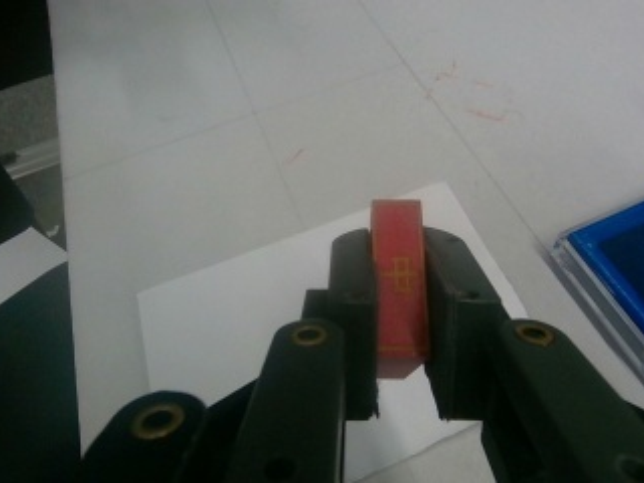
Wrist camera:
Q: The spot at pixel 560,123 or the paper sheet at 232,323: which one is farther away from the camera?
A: The spot at pixel 560,123.
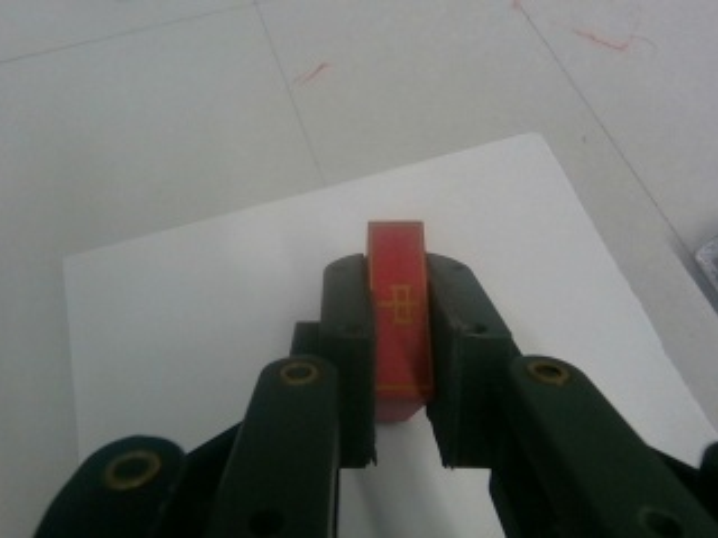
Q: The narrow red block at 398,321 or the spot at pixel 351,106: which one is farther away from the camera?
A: The spot at pixel 351,106.
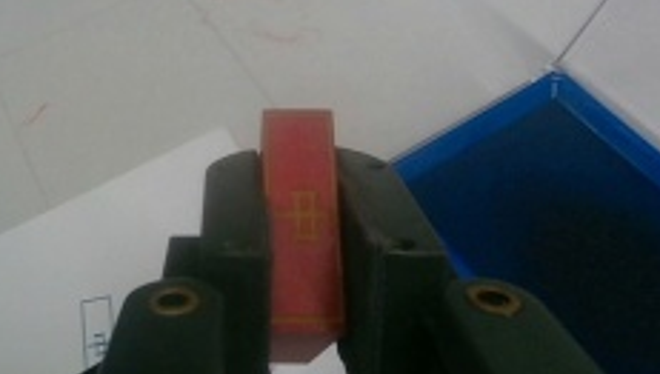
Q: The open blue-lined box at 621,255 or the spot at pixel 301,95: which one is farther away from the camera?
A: The spot at pixel 301,95.
